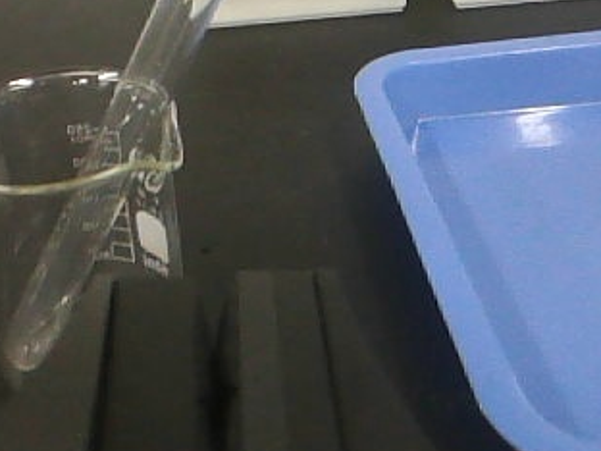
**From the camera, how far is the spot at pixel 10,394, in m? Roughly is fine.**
0.34 meters

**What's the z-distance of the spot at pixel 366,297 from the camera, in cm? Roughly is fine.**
37 centimeters

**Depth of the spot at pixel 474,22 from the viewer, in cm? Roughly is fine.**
57 centimeters

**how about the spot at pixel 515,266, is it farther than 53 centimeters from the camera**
no

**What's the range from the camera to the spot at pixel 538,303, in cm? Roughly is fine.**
37 centimeters

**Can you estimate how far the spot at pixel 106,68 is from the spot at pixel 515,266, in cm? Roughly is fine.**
27 centimeters

